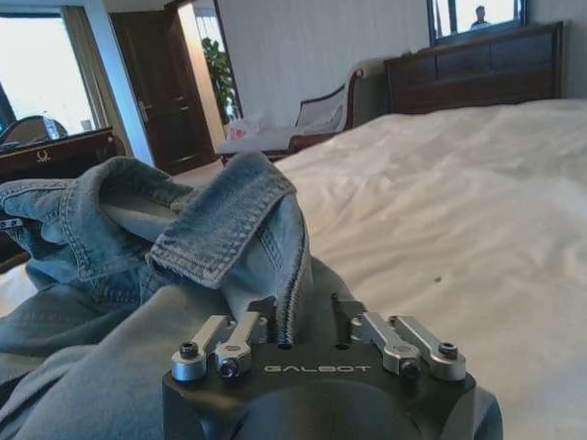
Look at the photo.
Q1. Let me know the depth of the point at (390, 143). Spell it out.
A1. one hundred fourteen centimetres

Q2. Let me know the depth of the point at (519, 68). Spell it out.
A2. two hundred fifty-two centimetres

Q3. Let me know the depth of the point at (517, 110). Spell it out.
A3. one hundred twenty-four centimetres

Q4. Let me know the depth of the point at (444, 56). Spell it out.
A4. two hundred seventy-six centimetres

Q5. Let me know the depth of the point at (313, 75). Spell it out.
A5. three hundred ninety-six centimetres

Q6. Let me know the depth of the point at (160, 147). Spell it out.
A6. four hundred eighty-nine centimetres

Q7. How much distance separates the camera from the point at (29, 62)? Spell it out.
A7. four hundred forty-seven centimetres

